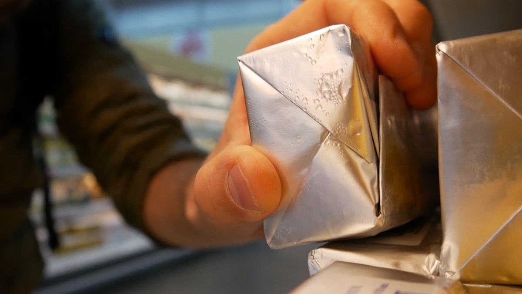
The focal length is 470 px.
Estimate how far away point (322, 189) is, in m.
0.163
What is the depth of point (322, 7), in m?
0.216
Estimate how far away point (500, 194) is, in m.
0.155
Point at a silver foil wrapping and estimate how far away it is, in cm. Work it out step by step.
Location: (336, 140)
Endpoints: (283, 42), (385, 229)
Span in the image = √((385 − 283)² + (229 − 42)²) = 213 px
True span ≈ 7.5 cm
Distance = focal length × true span ÷ span in the image = 470 × 7.5 ÷ 213 = 16.5 cm
